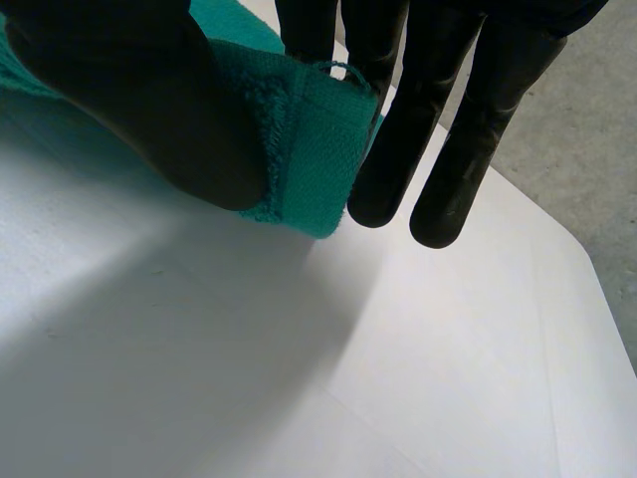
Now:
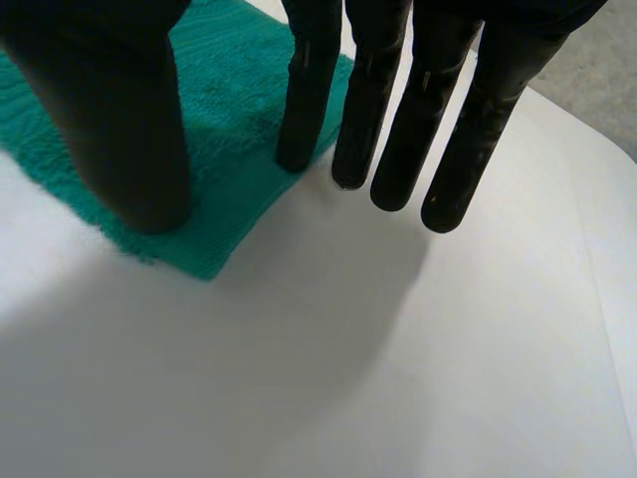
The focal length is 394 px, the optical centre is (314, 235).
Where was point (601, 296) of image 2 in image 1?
[553, 392]
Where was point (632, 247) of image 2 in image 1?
[580, 343]
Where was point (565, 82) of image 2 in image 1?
[534, 177]
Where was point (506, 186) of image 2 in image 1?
[482, 289]
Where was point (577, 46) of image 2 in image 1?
[546, 150]
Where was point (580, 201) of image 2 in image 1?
[541, 299]
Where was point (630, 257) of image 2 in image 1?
[578, 353]
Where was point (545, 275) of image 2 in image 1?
[510, 375]
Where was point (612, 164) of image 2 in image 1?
[569, 258]
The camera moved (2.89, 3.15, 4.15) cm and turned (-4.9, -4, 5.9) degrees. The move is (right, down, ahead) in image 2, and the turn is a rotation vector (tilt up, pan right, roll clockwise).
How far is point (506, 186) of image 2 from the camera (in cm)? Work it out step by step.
Match in image 1: (482, 289)
Lens distortion: small
Corrected for the turn = (482, 289) rotated by (4.9, 4, -5.9) degrees = (517, 237)
Shift in y = 237 - 186 = 51 px
Pixels from centre = 237 - 235 = 2 px
Depth = (focal length * move down - pixels from centre * move ahead) / shift = (394 * 3.15 - 2 * 4.15) / 51 = (1241.1 - 8.3) / 51 = 1232.8 / 51 = 24.2 cm
